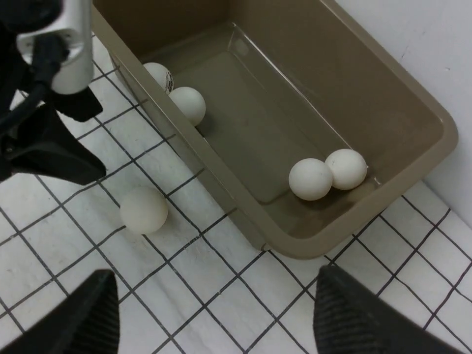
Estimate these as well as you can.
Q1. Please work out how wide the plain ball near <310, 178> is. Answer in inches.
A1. 1.5

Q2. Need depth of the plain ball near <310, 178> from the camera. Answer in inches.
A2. 16.0

